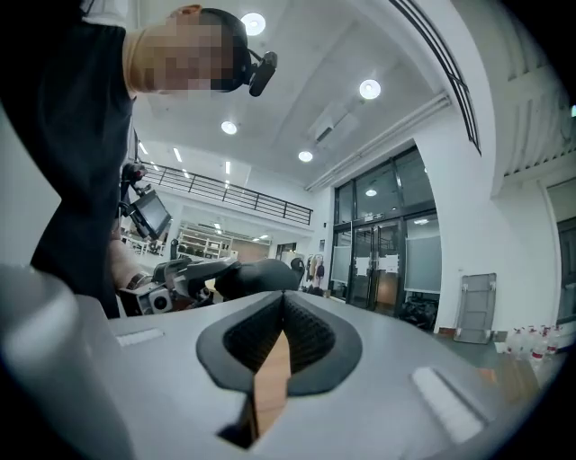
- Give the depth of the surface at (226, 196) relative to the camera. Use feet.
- approximately 15.4 feet
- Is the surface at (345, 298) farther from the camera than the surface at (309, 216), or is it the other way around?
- the surface at (309, 216)
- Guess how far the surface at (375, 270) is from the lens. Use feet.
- approximately 10.0 feet
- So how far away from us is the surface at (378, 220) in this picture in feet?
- approximately 10.7 feet
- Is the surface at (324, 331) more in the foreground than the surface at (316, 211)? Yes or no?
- yes
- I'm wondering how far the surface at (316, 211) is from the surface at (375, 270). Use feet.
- approximately 10.5 feet
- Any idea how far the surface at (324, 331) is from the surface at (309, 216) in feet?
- approximately 18.7 feet
